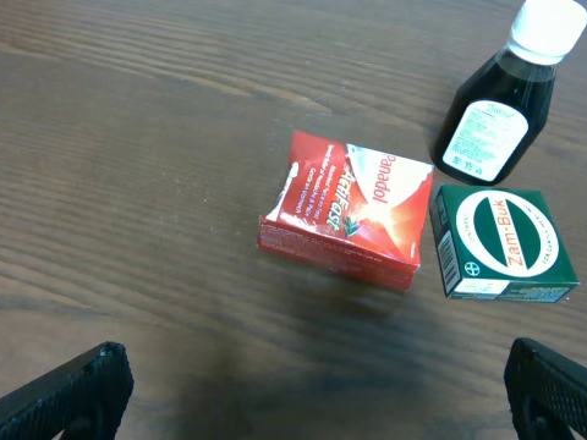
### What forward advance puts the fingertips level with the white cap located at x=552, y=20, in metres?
0.139 m.

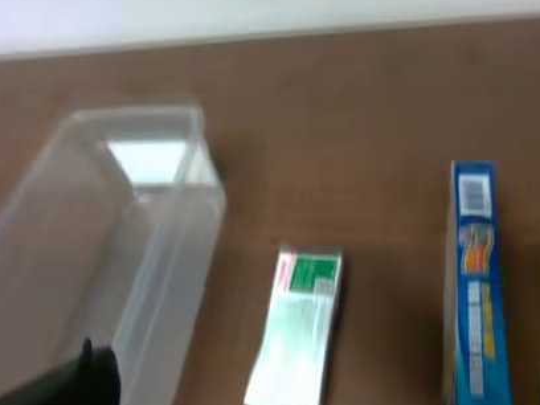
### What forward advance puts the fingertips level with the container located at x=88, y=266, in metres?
0.261 m.

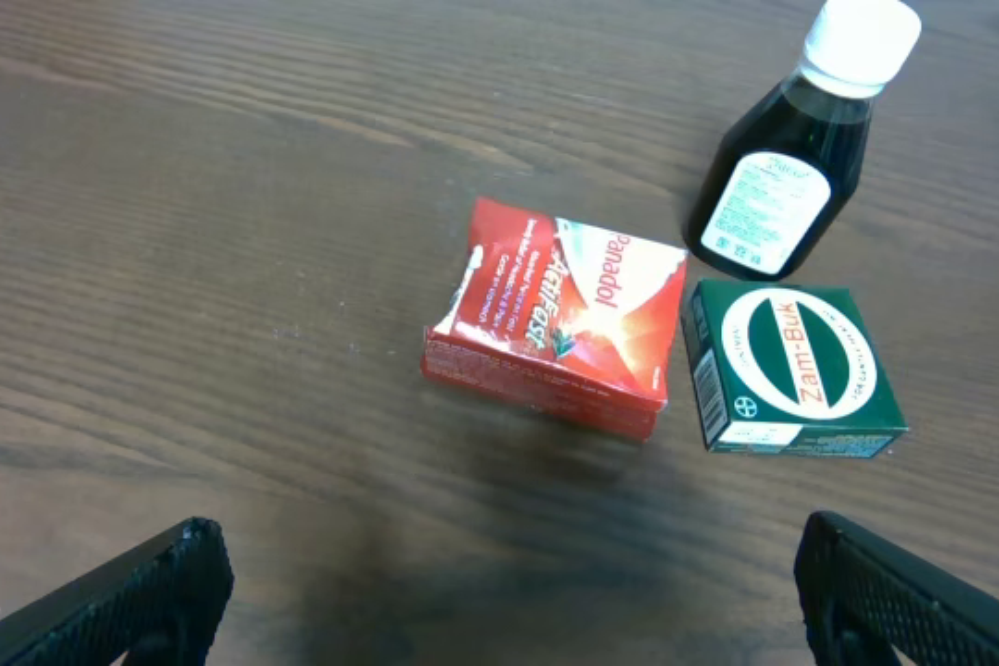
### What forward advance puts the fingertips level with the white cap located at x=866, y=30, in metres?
0.139 m.

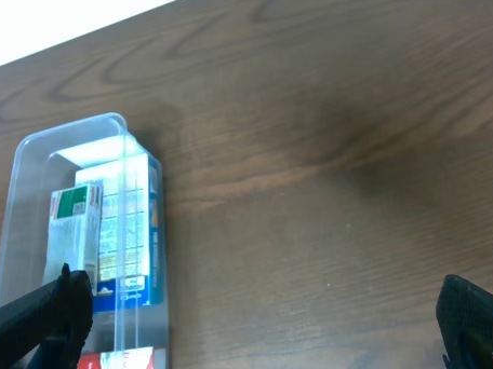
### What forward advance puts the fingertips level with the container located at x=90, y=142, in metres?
0.297 m.

